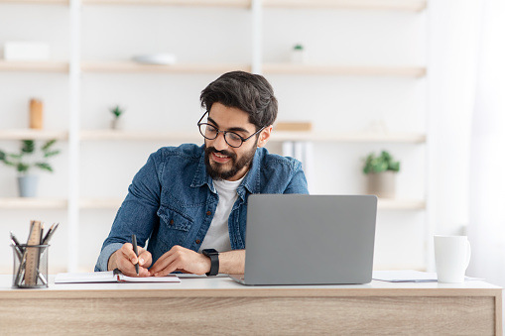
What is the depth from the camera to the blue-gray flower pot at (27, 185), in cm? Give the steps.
Edge pixels: (27, 174), (27, 197)
Actual span parallel to the image plane ~ 13.6 cm
Apparent span = 197 - 174 = 23 px
Focal length ~ 600 px
Depth = focal length * actual span / apparent span = 600 * 13.6 / 23 = 354.8 cm
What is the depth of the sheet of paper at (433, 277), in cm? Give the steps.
Edge pixels: (372, 278), (482, 279)
Actual span parallel to the image plane ~ 28.4 cm
Apparent span = sqrt((482 - 372)**2 + (279 - 278)**2) = 110 px
Depth = focal length * actual span / apparent span = 600 * 28.4 / 110 = 154.9 cm
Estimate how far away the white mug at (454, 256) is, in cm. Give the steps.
Edge pixels: (452, 235), (452, 283)
Actual span parallel to the image plane ~ 11.5 cm
Apparent span = 283 - 235 = 48 px
Depth = focal length * actual span / apparent span = 600 * 11.5 / 48 = 143.8 cm
